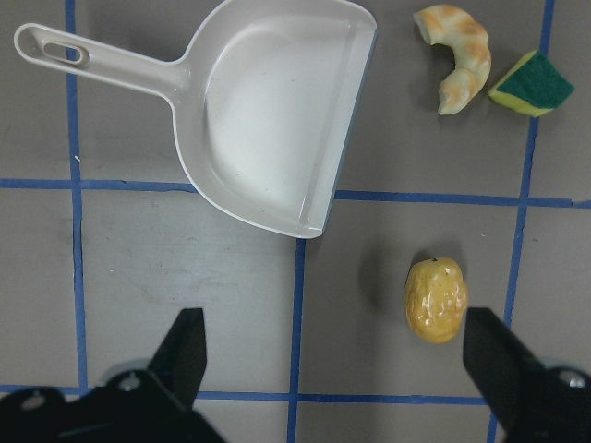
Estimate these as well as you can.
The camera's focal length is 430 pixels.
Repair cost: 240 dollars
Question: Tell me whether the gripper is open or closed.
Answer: It is open.

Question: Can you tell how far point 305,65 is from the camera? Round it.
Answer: 45 cm.

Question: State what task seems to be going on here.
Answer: The gripper seems to be picking up or sorting small items scattered near a dustpan.

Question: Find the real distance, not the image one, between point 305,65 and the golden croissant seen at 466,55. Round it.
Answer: 16 cm.

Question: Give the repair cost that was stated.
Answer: 240 dollars

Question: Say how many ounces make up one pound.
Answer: 16 ounces

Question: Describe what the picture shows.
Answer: A white dustpan, a curved golden-orange item, a green and yellow sponge and a rounded yellow-orange item lie on a grey surface marked with blue lines, with two dark gripper fingers at the bottom.

